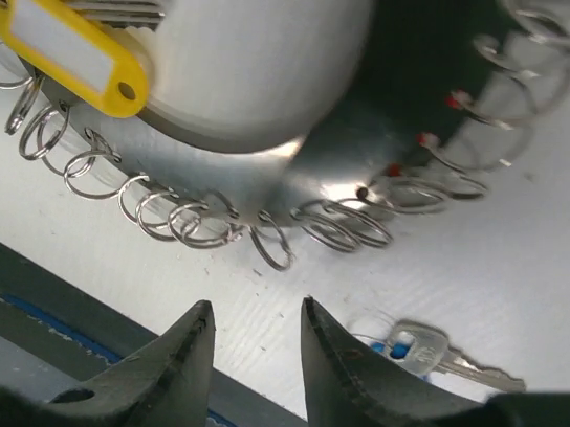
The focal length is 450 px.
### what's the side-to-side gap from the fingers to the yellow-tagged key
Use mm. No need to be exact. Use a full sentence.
The lateral shift required before the jaws line up with the yellow-tagged key is 55 mm left.

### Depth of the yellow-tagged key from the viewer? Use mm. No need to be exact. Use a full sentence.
The camera is separated from the yellow-tagged key by 125 mm.

